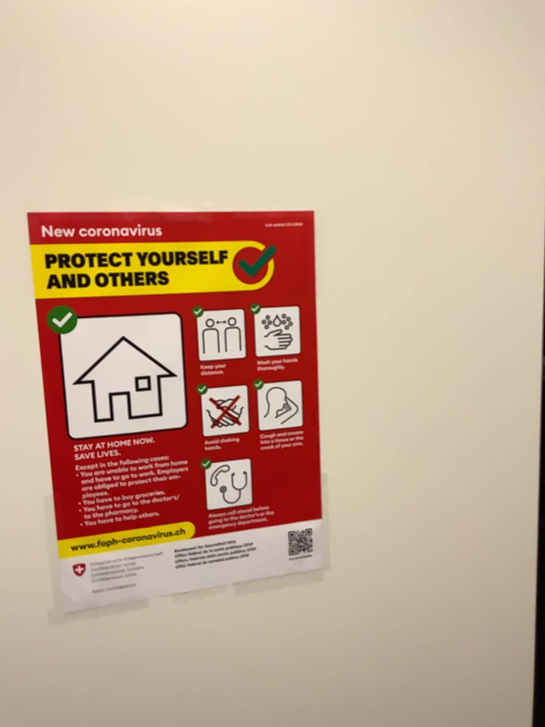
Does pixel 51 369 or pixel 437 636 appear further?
pixel 437 636

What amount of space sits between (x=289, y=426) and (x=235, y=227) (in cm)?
23

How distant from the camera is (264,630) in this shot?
2.33 feet

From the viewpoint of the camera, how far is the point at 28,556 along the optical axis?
2.08 ft

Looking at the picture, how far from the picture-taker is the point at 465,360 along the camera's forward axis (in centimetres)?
74

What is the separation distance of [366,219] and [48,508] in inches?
18.4

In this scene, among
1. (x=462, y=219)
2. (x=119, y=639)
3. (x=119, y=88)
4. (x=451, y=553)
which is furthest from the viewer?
(x=451, y=553)

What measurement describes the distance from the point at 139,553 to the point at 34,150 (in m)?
0.43

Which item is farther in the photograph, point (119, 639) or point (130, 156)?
point (119, 639)

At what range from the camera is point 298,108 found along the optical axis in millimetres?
645

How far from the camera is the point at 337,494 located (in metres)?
0.72

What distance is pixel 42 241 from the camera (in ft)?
1.95

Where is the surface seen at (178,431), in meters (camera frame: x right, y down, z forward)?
(-0.10, 0.08, 0.65)

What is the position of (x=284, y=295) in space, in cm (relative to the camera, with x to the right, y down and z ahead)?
(1, -7, 67)

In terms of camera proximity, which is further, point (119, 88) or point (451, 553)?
point (451, 553)

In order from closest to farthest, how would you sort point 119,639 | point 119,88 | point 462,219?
point 119,88, point 119,639, point 462,219

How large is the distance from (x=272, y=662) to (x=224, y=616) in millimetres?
92

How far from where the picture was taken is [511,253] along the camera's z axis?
736mm

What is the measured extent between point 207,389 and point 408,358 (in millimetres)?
245

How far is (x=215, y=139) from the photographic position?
0.63 m

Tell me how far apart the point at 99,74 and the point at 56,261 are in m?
0.19

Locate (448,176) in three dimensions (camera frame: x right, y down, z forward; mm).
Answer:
(207, -210, 702)

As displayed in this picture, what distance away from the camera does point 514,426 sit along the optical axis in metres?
0.77
